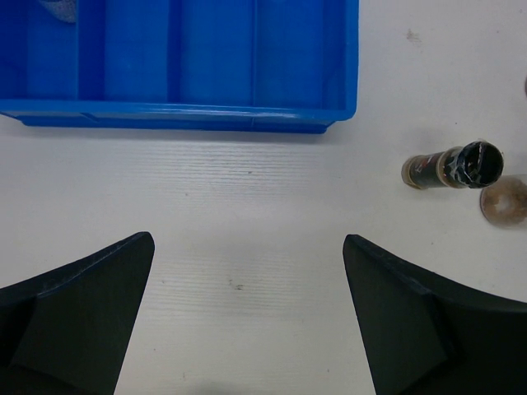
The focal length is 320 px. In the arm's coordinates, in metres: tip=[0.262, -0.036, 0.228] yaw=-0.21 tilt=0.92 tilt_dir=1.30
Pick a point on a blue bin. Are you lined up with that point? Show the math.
Blue bin: pixel (205, 116)
Going straight down, the gripper lands at: (239, 225)
Gap right in the image ≈ -0.034 m
Gap up in the image ≈ 0.101 m
Image right, in the arm's axes = (cos(yaw), sin(yaw)) = (cos(-0.21), sin(-0.21)) = (0.978, -0.208)
Image up, in the arm's axes = (-sin(yaw), cos(yaw)) = (0.208, 0.978)
Move = gap right × image right + gap up × image up = -0.034 × (0.978, -0.208) + 0.101 × (0.208, 0.978) = (-0.012, 0.106) m
Target = tip + move = (0.262, -0.036) + (-0.012, 0.106) = (0.250, 0.070) m
Distance to move = √((-0.012)² + 0.106²) = 0.107 m
Lined up (within 0.02 m)? 0.107 ≥ 0.02, so no
